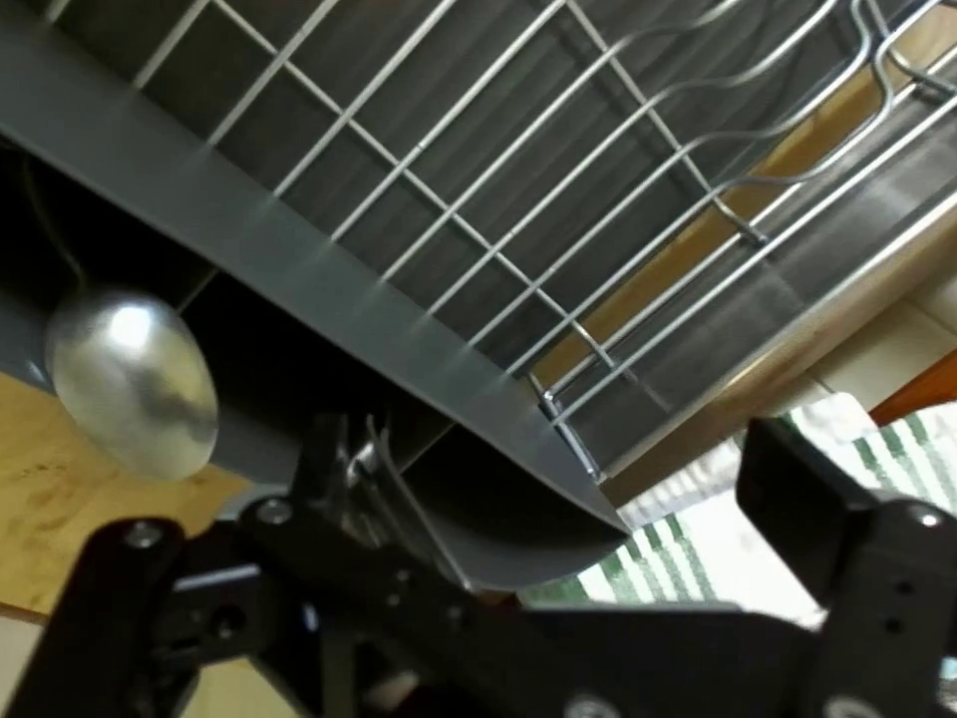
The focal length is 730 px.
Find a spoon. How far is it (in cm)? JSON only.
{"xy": [136, 389], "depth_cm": 17.2}
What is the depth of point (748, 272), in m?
0.330
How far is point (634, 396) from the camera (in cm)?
33.7
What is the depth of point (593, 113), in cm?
30.2
